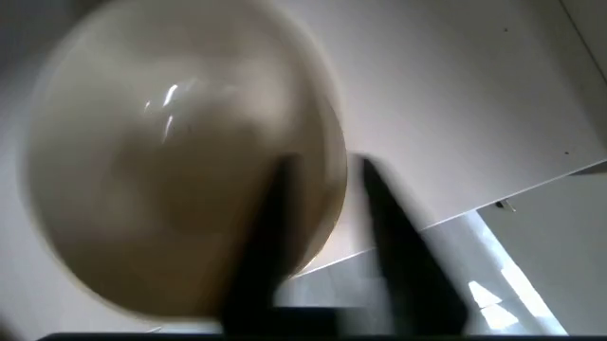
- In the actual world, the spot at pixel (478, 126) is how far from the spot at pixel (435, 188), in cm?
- 4.3 centimetres
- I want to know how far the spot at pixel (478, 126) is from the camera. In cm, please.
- 18.0 centimetres
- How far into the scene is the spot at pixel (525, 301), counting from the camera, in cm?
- 55.4 centimetres
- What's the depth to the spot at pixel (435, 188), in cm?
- 18.8 centimetres
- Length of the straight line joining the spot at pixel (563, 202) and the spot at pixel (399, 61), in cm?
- 18.2 centimetres
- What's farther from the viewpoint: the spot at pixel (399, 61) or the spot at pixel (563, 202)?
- The spot at pixel (563, 202)
